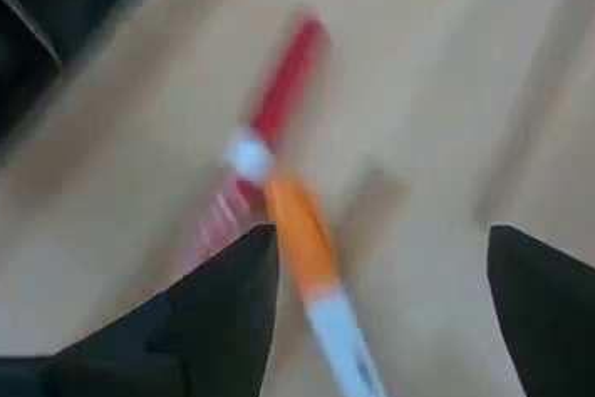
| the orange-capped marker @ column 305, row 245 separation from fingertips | 2.0 inches |
